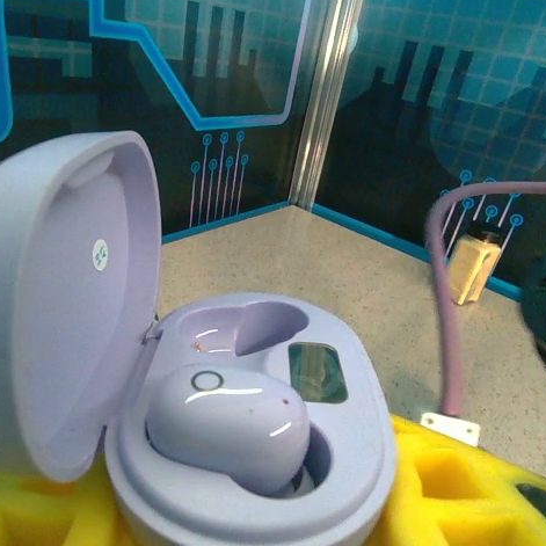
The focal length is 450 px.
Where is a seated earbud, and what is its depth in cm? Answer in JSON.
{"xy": [237, 423], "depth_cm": 5.2}
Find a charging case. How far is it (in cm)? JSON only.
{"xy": [51, 348], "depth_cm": 6.4}
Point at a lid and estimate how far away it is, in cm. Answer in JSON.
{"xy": [486, 232], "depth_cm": 55.6}
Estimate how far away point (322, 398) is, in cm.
6.3
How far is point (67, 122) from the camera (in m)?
0.48
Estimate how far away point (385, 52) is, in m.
0.73
